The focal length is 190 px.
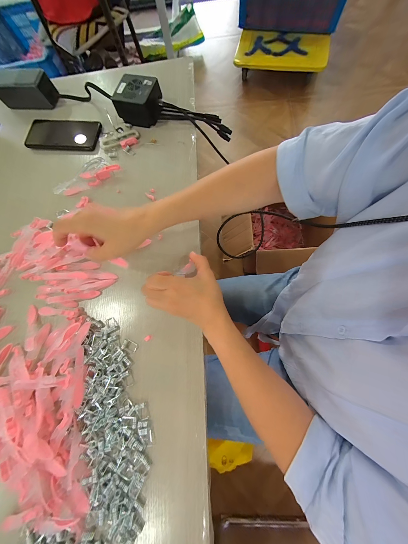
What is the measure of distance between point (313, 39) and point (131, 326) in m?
1.995

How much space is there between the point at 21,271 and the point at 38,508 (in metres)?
0.336

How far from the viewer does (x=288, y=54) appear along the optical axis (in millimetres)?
1214

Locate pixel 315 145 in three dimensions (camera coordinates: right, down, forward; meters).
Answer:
(0.127, -0.144, 0.218)

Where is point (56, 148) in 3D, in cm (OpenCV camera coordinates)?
(-32.0, -26.8, 41.5)

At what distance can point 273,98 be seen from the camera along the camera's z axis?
139.0cm

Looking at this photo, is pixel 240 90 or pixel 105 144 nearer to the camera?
pixel 105 144

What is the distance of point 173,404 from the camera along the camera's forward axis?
275 millimetres

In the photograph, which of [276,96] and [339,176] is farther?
[276,96]

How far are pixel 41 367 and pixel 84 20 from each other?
1.612 metres

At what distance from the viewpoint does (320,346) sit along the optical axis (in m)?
0.252

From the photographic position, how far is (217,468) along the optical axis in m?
0.737

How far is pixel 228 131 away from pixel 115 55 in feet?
5.507

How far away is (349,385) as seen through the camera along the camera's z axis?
7.35 inches

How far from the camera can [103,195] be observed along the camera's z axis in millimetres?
374

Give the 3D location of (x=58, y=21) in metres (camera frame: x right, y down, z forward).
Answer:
(-0.754, -1.296, 0.991)

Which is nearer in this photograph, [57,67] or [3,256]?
[3,256]

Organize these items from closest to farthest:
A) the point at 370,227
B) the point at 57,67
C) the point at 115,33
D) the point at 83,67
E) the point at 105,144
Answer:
the point at 370,227 < the point at 105,144 < the point at 115,33 < the point at 57,67 < the point at 83,67

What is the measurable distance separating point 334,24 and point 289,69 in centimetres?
46.7

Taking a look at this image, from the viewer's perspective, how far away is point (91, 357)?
0.290 meters

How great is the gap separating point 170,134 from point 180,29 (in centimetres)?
193.4

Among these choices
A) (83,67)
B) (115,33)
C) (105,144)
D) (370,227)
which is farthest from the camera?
(83,67)

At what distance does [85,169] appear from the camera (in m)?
0.384
